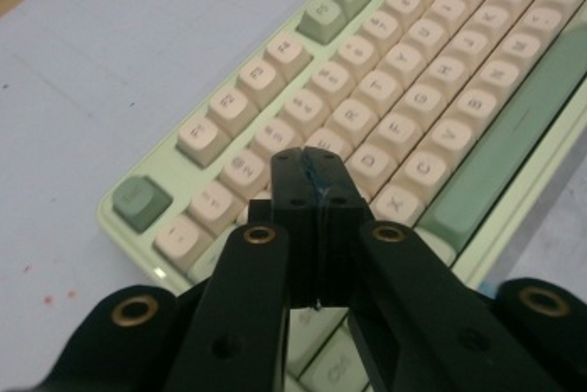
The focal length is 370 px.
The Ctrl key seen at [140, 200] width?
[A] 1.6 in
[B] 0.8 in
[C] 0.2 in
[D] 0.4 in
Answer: [B]
